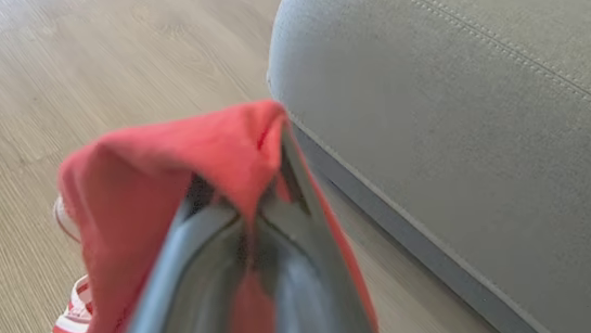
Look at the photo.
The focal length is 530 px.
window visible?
No.
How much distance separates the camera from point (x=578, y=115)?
43.7 cm.
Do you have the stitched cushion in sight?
Yes.
